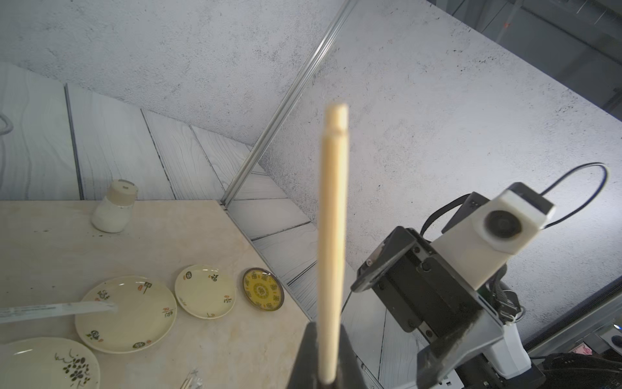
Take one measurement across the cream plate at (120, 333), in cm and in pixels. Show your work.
True span ≈ 14.4 cm
Edge pixels: (116, 277), (135, 351)
Apparent span = √((135 - 116)² + (351 - 277)²) = 76 px
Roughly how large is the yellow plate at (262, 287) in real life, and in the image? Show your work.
True span ≈ 14.8 cm
Edge pixels: (247, 270), (278, 308)
Apparent span = √((278 - 247)² + (308 - 270)²) = 49 px
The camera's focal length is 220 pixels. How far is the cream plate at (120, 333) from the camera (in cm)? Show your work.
Distance from the camera = focal length · true span / apparent span = 220 · 14.4 / 76 = 41.7 cm
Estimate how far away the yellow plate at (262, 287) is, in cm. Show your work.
Distance from the camera = focal length · true span / apparent span = 220 · 14.8 / 49 = 66.4 cm
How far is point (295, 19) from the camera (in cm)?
62.2
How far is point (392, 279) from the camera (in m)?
0.214
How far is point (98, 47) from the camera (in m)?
0.392
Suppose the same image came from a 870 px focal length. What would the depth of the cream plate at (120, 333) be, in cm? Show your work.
Distance from the camera = focal length · true span / apparent span = 870 · 14.4 / 76 = 164.8 cm
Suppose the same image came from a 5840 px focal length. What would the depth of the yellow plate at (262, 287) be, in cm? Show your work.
Distance from the camera = focal length · true span / apparent span = 5840 · 14.8 / 49 = 1763.9 cm
